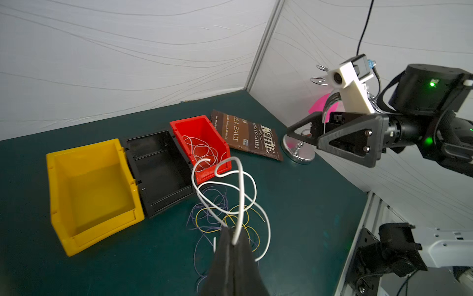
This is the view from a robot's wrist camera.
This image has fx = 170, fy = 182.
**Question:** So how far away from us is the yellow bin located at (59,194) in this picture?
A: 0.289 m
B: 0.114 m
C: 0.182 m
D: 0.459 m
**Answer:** A

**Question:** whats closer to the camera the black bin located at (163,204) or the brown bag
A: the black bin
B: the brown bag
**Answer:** A

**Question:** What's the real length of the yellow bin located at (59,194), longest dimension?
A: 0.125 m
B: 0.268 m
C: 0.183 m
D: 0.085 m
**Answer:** C

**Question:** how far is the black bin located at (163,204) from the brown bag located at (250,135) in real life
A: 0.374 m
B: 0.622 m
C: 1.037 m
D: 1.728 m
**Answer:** A

